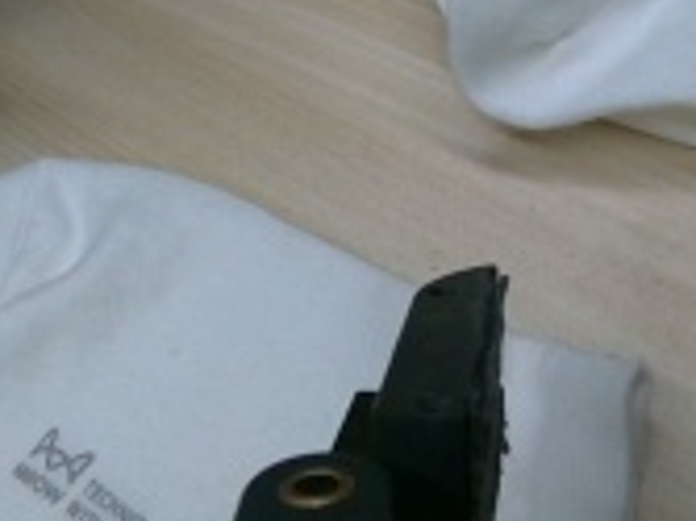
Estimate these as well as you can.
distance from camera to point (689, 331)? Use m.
Around 0.153 m.

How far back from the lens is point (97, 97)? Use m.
It's roughly 0.225 m from the lens.

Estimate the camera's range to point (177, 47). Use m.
0.227 m from the camera.

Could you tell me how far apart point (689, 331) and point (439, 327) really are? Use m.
Approximately 0.086 m.

